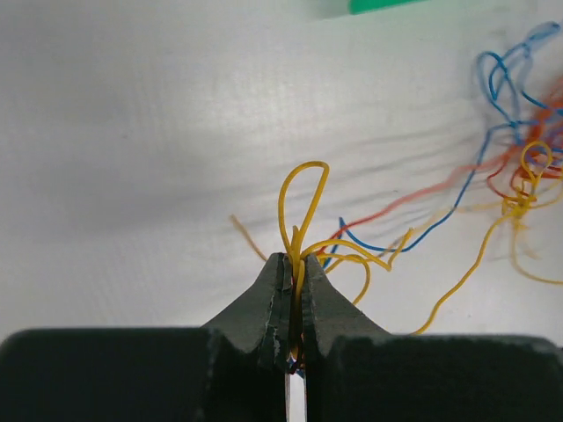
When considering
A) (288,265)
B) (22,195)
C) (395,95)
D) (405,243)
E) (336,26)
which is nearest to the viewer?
(288,265)

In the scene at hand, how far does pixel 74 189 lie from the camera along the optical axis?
0.597 ft

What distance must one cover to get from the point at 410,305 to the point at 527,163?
0.13 m

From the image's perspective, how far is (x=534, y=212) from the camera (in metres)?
0.28

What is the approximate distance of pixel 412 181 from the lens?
0.774 ft

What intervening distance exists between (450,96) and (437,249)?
10.1 cm

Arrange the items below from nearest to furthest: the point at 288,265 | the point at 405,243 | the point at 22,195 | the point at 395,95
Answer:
the point at 288,265, the point at 22,195, the point at 395,95, the point at 405,243

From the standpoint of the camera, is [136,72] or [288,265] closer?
[288,265]

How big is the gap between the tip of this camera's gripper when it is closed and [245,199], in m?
0.07

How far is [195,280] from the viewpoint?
0.691 ft

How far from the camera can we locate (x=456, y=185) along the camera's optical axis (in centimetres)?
24.7

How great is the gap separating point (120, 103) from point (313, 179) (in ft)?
0.34

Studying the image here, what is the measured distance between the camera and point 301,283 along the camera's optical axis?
105 millimetres

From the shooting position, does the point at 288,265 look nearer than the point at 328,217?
Yes

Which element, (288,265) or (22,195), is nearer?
(288,265)

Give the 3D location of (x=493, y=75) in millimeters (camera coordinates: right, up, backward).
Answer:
(134, 86, -233)

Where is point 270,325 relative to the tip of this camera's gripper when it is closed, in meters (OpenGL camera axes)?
(-0.007, -0.003, 0.072)

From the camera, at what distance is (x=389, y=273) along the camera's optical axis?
24.9cm

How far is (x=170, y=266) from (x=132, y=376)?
18.2 cm

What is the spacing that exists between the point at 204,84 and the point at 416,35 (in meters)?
0.12

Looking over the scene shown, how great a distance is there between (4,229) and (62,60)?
0.08 metres

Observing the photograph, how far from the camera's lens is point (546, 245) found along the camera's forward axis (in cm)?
28.9

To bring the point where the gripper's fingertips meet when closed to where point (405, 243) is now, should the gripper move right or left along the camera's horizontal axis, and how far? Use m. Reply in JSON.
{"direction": "right", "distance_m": 0.076}

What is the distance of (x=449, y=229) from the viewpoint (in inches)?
10.04

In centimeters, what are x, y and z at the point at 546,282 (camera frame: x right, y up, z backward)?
(22.0, -6.0, -30.1)

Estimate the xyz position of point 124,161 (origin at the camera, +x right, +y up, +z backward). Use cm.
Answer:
(-7.5, 2.4, -18.5)

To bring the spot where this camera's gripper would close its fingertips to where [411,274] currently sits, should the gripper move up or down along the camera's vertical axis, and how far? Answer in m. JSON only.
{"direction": "down", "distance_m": 0.023}
